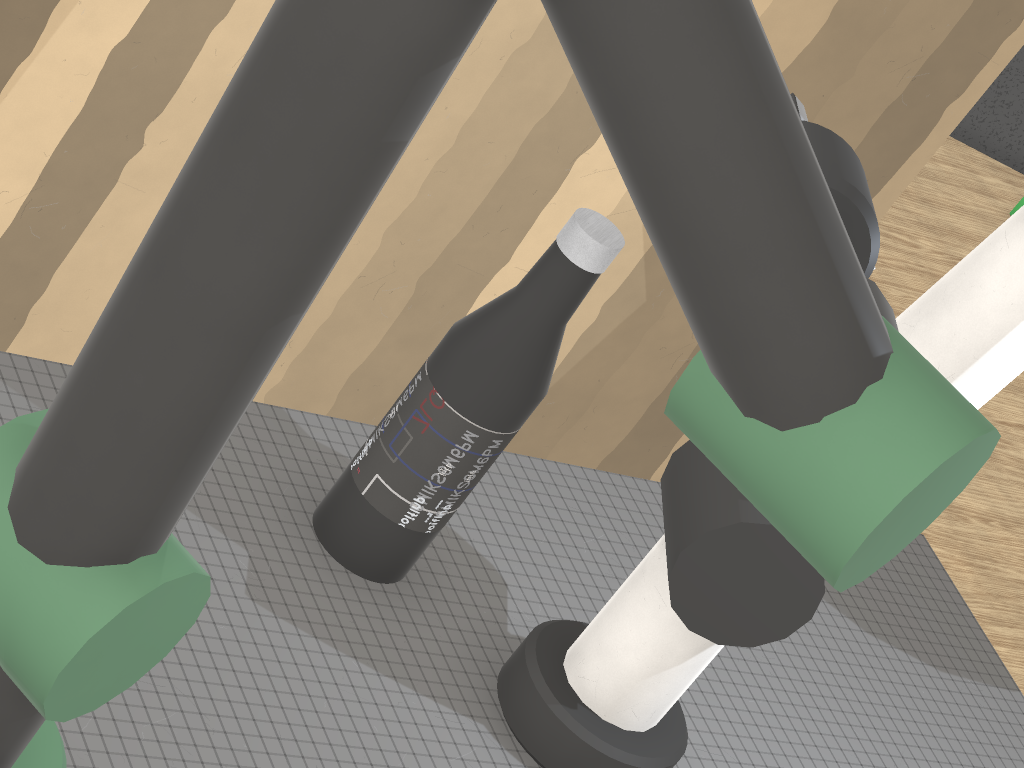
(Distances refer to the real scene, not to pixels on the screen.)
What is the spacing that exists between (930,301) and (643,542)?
15.14 inches

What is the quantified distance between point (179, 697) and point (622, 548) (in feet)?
1.333

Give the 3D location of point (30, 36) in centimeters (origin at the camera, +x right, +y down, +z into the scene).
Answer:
(-27.0, -19.5, 170.7)

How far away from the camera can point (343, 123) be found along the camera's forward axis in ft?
3.458

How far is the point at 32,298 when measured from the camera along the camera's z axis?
1.854 metres

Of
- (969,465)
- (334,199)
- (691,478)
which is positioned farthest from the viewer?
(691,478)

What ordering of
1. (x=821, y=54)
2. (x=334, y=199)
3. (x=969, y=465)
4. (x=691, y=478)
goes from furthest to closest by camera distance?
1. (x=821, y=54)
2. (x=691, y=478)
3. (x=969, y=465)
4. (x=334, y=199)

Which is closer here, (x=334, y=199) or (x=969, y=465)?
(x=334, y=199)

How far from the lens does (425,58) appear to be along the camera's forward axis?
1040mm

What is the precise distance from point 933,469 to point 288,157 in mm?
260

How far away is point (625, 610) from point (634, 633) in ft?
0.043

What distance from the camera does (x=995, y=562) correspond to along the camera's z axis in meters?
3.517

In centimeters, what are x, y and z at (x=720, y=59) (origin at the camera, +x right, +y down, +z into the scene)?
(7.1, -11.0, 103.4)

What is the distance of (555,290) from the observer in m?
1.521

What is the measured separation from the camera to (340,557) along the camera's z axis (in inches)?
62.89

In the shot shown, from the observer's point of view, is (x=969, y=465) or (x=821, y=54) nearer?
(x=969, y=465)

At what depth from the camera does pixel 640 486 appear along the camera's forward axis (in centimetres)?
184.3

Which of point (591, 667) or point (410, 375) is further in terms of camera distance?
point (410, 375)

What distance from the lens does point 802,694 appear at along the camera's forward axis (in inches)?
69.69

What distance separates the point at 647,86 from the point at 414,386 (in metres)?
0.549

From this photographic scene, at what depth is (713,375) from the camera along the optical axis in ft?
3.714

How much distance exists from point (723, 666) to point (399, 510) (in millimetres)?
263

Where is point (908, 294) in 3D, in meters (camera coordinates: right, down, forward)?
(0.515, -0.116, 3.953)
